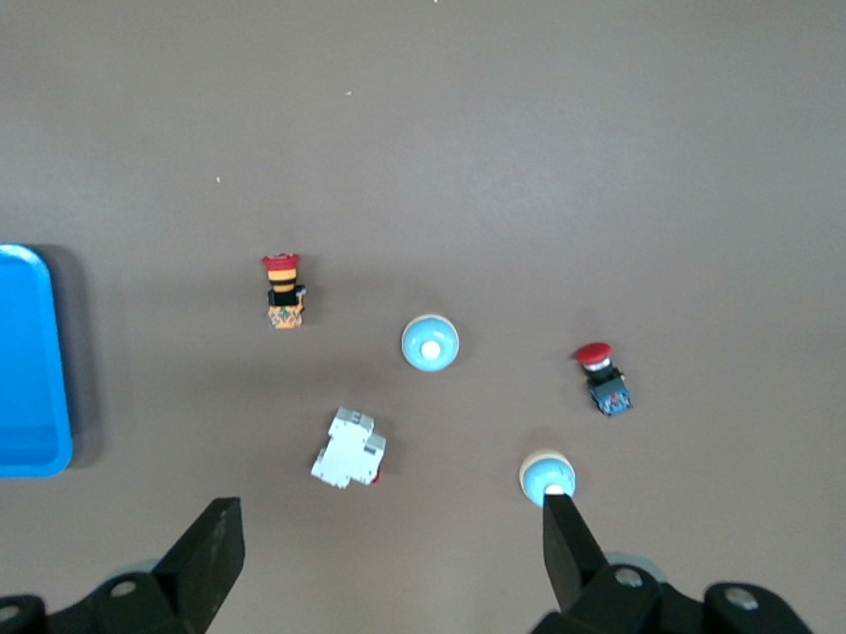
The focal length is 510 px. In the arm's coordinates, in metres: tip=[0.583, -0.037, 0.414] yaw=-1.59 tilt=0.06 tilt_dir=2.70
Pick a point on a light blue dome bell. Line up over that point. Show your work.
Light blue dome bell: at (430, 337)
Spot straight below the gripper: (420, 310)
Offset right in the picture ≈ 0.009 m
Offset up in the picture ≈ -0.025 m
Picture right, in the arm's axes = (cos(yaw), sin(yaw)) = (cos(-1.59), sin(-1.59)) = (-0.019, -1.000)
Picture up, in the arm's axes = (-sin(yaw), cos(yaw)) = (1.000, -0.019)
Move = offset right · picture right + offset up · picture up = 0.009 · (-0.019, -1.000) + (-0.025) · (1.000, -0.019) = (-0.025, -0.009) m
New position = tip + move = (0.583, -0.037) + (-0.025, -0.009) = (0.558, -0.046) m
Length of the move = √((-0.025)² + (-0.009)²) = 0.027 m
Lined up to begin with (within 0.02 m)? 0.027 ≥ 0.02, so no
